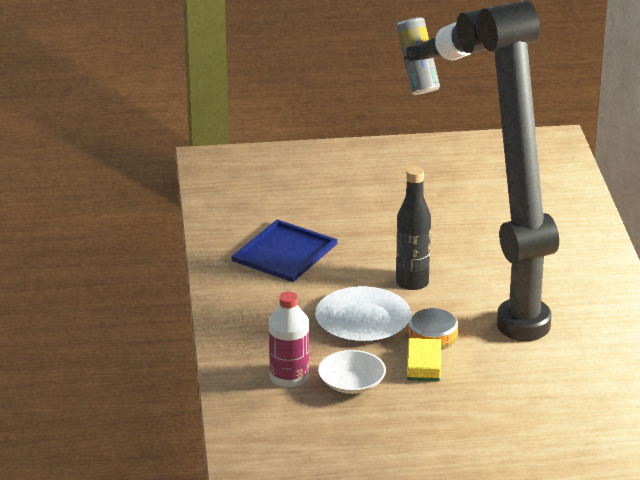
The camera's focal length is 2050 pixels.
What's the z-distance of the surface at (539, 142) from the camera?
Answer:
4.12 meters.
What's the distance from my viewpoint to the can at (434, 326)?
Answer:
3.51 meters.
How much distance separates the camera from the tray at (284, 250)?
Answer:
3.78 meters.
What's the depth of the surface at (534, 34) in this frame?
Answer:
3.36 meters.
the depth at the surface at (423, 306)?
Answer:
3.63 meters.
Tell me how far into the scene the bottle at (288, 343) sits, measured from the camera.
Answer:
3.38 meters.
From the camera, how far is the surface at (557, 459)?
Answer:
3.26 meters.
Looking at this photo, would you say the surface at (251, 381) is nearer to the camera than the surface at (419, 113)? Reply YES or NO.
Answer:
YES.
